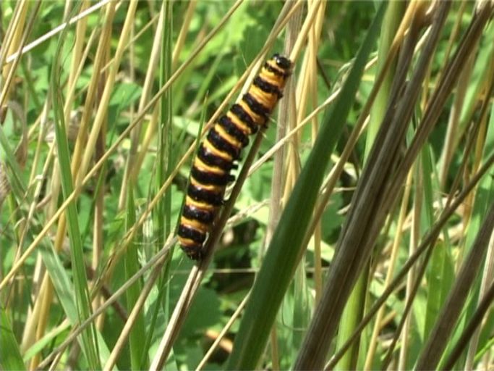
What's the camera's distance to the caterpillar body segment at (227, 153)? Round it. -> It's roughly 17 centimeters from the lens.
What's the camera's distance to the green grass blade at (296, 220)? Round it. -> It's roughly 14 centimeters from the lens.
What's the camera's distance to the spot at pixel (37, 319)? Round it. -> It's roughly 22 centimeters from the lens.
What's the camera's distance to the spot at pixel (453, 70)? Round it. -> It's roughly 14 centimeters from the lens.
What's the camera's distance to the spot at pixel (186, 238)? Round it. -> It's roughly 17 centimeters from the lens.
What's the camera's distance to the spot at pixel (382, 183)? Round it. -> It's roughly 14 centimeters from the lens.
